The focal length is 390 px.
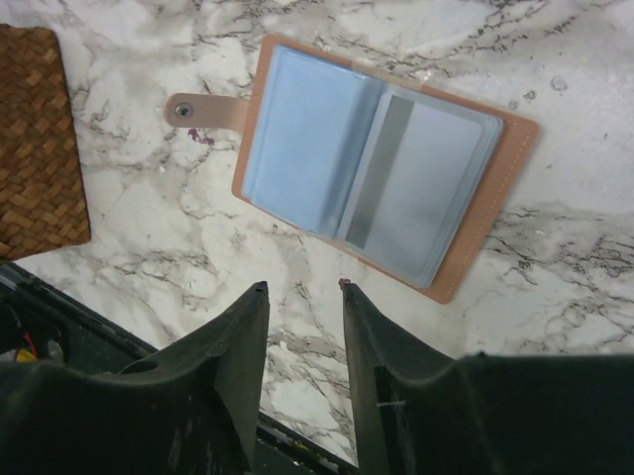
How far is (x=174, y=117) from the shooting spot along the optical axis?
0.231 m

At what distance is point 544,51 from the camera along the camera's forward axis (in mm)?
170

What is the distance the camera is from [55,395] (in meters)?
0.036

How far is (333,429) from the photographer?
0.941ft

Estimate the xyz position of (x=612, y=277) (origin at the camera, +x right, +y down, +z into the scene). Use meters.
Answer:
(0.136, 0.017, 0.179)

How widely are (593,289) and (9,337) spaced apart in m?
0.588

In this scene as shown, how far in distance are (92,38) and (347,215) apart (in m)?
0.258

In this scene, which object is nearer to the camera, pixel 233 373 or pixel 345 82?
pixel 233 373

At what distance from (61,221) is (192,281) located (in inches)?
5.53

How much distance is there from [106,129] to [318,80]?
0.695 feet

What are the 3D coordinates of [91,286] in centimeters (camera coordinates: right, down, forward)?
(-23.7, 4.8, 39.9)

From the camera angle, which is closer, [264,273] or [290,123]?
[290,123]

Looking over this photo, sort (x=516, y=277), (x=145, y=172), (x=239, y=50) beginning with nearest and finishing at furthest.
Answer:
(x=516, y=277)
(x=239, y=50)
(x=145, y=172)

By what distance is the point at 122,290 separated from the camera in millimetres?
374

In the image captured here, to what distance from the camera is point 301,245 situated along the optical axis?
25.8 cm

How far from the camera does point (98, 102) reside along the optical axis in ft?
1.053

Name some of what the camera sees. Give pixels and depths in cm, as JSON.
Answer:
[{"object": "table", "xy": [149, 228], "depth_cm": 33.0}, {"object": "grey card", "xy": [421, 188], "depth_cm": 20.0}, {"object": "card holder", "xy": [485, 198], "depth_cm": 18.9}, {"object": "light blue card", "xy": [302, 148], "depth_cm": 22.7}]

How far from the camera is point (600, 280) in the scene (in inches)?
7.14
